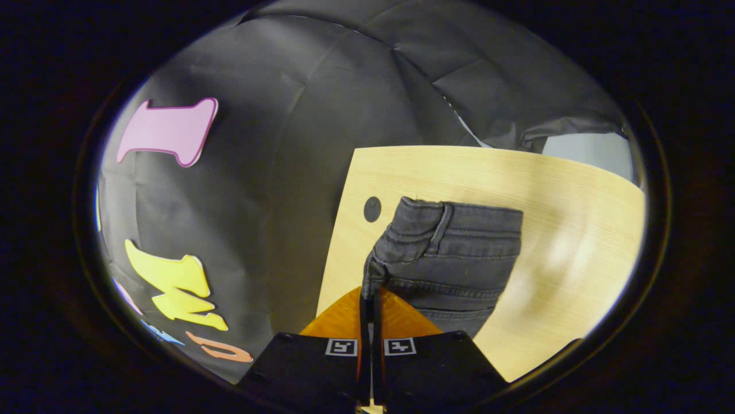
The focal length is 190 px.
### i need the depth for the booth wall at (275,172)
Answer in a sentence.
It's roughly 37.9 centimeters from the lens.

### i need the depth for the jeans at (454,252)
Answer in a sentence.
It's roughly 18.5 centimeters from the lens.

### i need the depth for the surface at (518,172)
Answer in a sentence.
It's roughly 17.4 centimeters from the lens.

